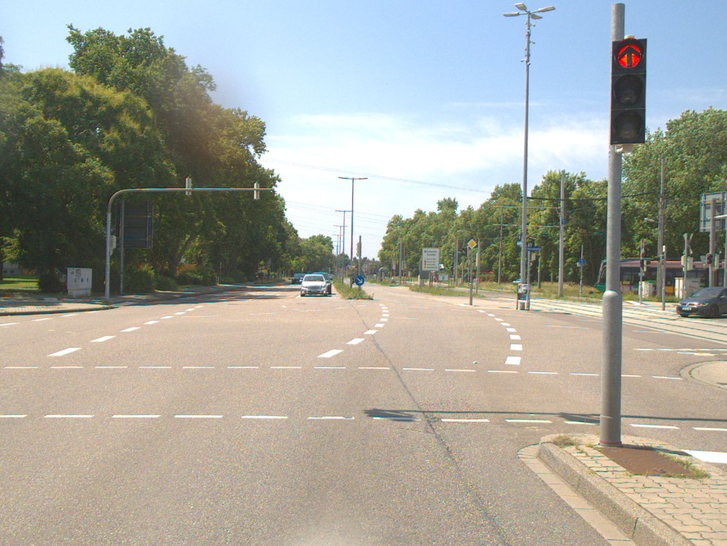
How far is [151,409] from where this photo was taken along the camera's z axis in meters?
8.61

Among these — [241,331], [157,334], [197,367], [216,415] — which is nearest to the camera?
[216,415]

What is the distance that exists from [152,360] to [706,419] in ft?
28.5

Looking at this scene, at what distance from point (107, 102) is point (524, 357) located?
31993 millimetres

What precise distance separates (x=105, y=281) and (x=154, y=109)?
10.2 meters

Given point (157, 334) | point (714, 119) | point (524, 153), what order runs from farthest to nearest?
point (714, 119) → point (524, 153) → point (157, 334)

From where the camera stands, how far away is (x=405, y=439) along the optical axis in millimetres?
7251

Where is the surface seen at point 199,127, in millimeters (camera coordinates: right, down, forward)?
(-10985, -9236, 51874)

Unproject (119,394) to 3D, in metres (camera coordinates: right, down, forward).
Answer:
(-3.01, 1.42, 9.52)

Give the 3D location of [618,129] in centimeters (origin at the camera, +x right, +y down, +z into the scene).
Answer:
(203, -109, 621)

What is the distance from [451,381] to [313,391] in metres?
2.29

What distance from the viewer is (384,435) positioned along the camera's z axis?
7251mm

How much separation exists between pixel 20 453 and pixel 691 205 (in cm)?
8110

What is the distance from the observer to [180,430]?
24.6ft

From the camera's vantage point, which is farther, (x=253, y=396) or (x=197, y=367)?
(x=197, y=367)

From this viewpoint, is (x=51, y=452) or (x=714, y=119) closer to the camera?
(x=51, y=452)

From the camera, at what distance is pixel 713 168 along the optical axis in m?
78.8

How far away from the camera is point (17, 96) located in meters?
39.3

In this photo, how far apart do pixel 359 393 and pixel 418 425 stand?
2.17 metres

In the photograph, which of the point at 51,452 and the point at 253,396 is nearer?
the point at 51,452

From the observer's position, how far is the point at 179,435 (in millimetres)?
7188

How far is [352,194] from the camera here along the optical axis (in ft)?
201

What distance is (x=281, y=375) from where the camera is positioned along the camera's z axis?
11.4 metres
